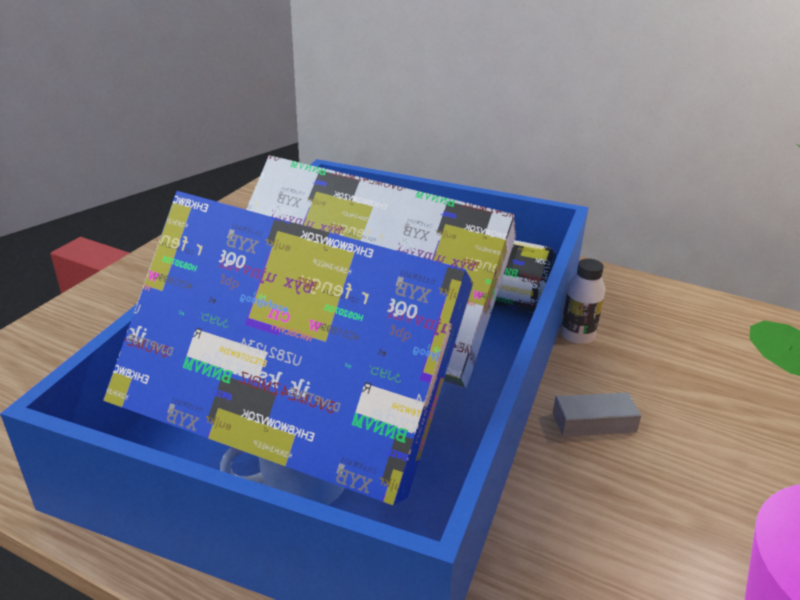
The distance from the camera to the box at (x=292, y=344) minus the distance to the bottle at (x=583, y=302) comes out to -11.4 inches.
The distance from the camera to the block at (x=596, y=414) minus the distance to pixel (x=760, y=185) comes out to -11.7 inches.
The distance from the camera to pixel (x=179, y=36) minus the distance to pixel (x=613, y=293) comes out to 76.2 inches.
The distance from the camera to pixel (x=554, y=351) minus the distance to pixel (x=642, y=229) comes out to -11.0 inches.
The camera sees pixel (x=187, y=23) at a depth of 116.6 inches.
